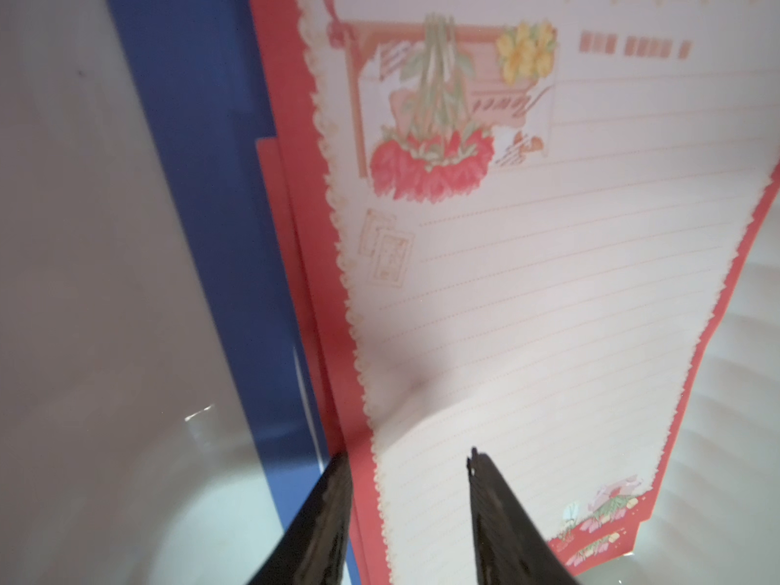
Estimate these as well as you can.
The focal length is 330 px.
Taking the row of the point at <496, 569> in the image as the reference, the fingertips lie above it.
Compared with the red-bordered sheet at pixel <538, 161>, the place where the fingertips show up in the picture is lower.
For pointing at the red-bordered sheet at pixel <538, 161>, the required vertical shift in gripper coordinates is up.
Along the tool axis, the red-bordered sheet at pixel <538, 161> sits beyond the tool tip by 2.7 centimeters.
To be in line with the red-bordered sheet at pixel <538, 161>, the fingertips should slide 3.3 centimeters to the right.
